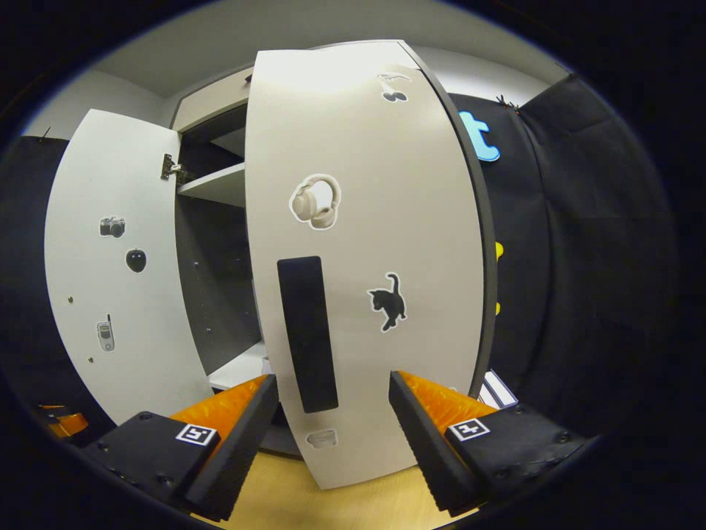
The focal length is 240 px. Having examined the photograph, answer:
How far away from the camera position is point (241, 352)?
494mm

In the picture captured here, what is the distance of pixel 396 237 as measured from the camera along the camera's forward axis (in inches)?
9.50

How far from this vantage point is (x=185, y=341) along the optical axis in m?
0.324

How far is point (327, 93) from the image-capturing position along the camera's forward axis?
21.8 cm

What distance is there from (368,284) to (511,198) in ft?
2.630

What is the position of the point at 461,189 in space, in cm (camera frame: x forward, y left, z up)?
(25.0, -13.4, 10.3)

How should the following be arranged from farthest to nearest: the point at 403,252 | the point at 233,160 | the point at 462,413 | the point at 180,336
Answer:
the point at 233,160 → the point at 180,336 → the point at 403,252 → the point at 462,413

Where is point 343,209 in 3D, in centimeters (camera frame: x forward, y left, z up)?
(23.1, 0.8, 6.4)

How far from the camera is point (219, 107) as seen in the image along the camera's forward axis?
284 mm

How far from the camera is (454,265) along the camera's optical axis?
0.829 ft

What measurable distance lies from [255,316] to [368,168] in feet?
1.731

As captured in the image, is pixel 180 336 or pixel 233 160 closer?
pixel 180 336

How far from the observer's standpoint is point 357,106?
226 mm

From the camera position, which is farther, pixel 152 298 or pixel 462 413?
pixel 152 298

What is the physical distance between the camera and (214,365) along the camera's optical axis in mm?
390

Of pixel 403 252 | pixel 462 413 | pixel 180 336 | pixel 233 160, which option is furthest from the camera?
pixel 233 160

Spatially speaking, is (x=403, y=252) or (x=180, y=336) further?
(x=180, y=336)

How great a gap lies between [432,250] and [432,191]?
7.6 centimetres

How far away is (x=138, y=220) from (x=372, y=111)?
1.250ft

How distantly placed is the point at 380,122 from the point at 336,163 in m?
0.089

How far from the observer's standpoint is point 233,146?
462 mm

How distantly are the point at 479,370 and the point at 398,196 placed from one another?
0.283 meters

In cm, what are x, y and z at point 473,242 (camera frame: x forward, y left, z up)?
(25.4, -14.6, 3.1)
